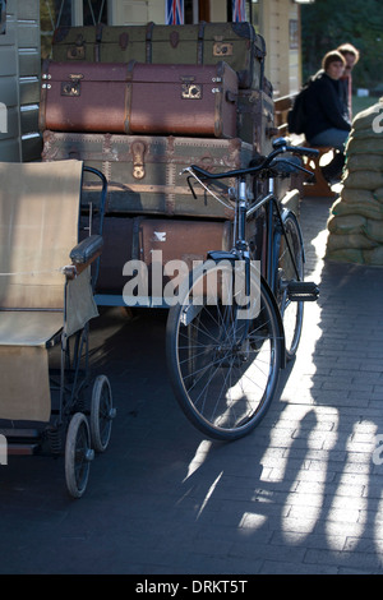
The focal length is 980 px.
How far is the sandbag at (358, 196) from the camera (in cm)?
842.2
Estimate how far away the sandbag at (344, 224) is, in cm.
843.8
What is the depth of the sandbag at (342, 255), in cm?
850.8
